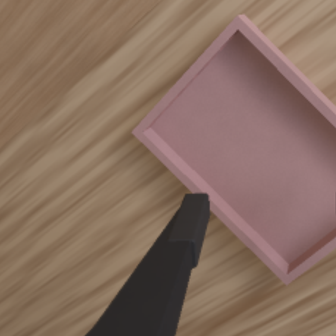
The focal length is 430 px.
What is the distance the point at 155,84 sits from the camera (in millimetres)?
196

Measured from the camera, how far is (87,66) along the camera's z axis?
208 millimetres

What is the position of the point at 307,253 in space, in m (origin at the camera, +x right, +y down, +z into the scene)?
(0.064, 0.038, 0.192)

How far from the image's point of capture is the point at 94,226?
24.2 centimetres

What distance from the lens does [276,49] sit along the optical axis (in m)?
0.17

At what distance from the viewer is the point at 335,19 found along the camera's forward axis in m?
0.15

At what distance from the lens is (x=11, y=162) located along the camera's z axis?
0.810ft

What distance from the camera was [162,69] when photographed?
7.57 inches

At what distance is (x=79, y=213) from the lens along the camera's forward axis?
0.24 m

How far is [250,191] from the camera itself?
0.20 meters
